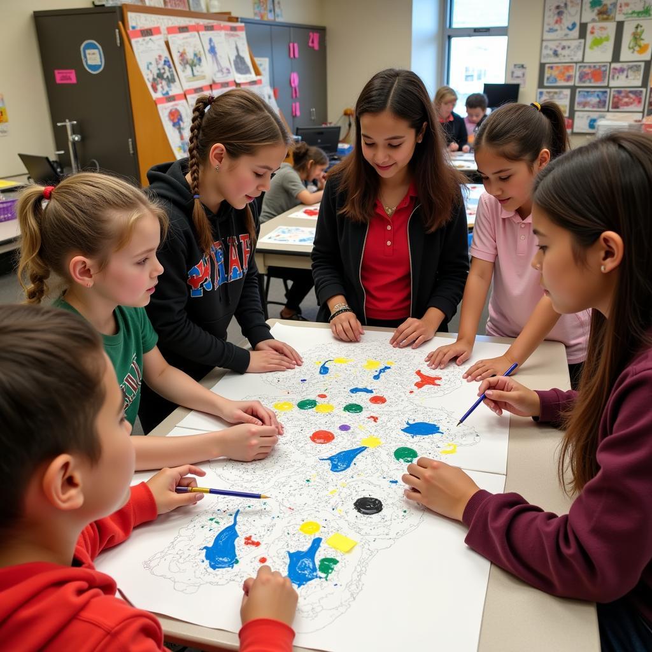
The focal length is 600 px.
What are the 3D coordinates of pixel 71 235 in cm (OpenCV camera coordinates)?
(-46, -17, 108)

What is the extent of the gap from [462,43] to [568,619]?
7504 mm

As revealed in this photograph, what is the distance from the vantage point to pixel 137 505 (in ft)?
2.94

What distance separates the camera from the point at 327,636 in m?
0.71

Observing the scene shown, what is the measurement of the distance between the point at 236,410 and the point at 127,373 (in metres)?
0.26

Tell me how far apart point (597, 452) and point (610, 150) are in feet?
1.33

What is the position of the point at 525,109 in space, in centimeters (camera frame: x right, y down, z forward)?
(52, -56, 154)

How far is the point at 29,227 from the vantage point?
3.58 ft

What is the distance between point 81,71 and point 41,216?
3.20 meters

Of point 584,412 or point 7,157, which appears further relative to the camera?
point 7,157

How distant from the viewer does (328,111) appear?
7.16m

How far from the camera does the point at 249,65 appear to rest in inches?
200

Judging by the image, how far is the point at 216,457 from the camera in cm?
107

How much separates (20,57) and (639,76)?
5.57 m

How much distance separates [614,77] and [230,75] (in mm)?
3939

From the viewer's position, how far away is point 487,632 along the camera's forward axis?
2.34ft

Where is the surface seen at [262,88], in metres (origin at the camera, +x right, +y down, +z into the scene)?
(-0.56, -2.09, 5.26)

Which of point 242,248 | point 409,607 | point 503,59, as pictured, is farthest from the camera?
point 503,59

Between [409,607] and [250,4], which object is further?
[250,4]

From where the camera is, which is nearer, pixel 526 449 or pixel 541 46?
pixel 526 449

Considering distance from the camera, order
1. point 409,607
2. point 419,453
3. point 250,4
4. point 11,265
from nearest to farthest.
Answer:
1. point 409,607
2. point 419,453
3. point 11,265
4. point 250,4

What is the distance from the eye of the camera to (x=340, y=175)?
69.4 inches

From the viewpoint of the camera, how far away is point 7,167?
12.2 feet
